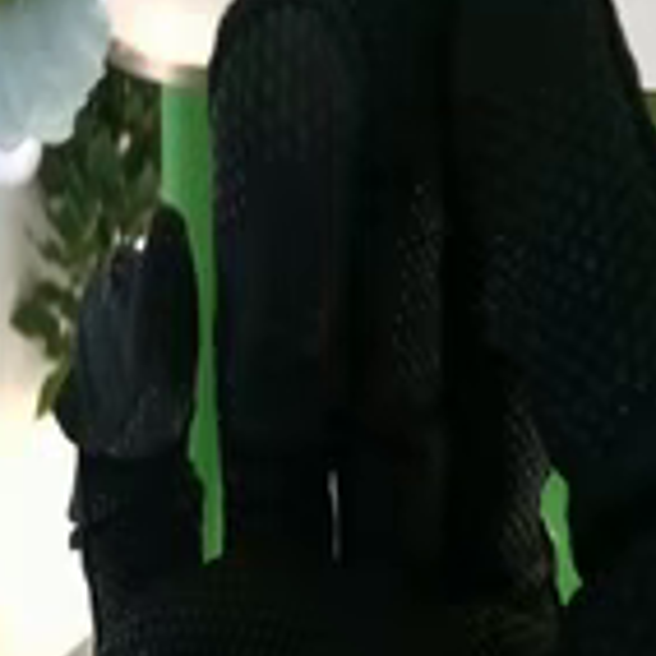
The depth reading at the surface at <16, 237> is 2.4 meters.
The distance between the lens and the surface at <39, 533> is 2.7 meters.
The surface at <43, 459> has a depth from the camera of 2.7 meters.
